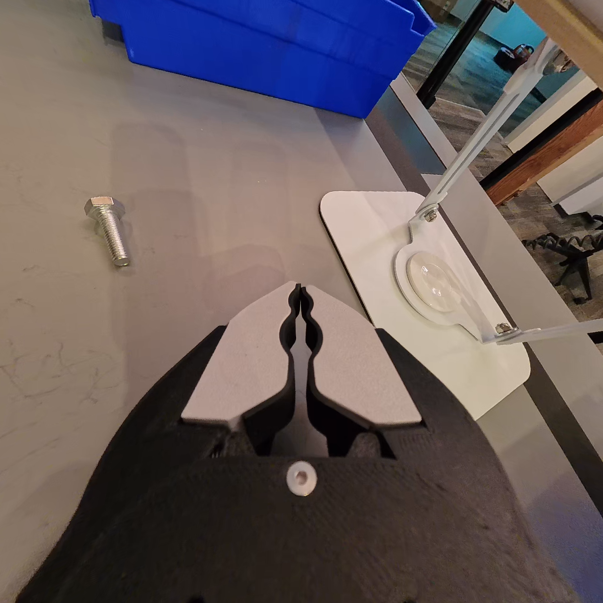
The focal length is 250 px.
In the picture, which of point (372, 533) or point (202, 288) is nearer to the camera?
point (372, 533)

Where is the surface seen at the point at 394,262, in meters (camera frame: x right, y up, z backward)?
(0.085, 0.036, -0.232)

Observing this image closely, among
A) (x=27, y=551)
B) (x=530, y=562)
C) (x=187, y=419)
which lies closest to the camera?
(x=530, y=562)

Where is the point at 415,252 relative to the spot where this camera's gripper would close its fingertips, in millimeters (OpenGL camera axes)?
(111, 40, -103)

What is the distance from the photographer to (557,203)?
279.2 centimetres

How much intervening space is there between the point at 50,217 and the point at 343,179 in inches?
9.31

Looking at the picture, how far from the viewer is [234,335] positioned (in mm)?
92

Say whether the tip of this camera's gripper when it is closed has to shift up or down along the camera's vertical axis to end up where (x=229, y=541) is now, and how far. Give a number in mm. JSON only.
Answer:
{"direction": "down", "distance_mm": 48}

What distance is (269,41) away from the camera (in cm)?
22.6

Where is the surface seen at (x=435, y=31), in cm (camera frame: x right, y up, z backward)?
(211.3, 424.3, -398.2)

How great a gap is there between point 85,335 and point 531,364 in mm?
369

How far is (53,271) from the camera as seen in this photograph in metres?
0.134

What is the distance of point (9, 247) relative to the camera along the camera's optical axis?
131mm

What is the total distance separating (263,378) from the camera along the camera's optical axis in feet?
0.248

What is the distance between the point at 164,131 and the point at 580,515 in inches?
17.67

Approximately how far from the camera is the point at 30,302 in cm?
12.5

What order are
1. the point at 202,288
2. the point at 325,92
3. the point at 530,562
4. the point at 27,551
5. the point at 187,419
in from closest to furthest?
the point at 530,562, the point at 187,419, the point at 27,551, the point at 202,288, the point at 325,92

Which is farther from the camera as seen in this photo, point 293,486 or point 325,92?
point 325,92

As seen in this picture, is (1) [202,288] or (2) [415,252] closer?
(1) [202,288]

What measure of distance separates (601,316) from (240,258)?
10.730ft

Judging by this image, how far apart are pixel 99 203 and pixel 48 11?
0.214 meters

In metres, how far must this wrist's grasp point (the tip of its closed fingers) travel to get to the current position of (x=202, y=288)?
0.065

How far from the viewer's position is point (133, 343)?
5.29 inches

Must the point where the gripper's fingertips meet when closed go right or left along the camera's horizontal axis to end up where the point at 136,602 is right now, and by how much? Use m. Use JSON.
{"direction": "left", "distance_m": 0.025}

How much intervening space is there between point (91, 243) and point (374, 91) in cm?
34.0

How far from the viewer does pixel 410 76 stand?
2.820 m

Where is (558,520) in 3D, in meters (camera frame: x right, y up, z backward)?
(0.194, -0.165, -0.190)
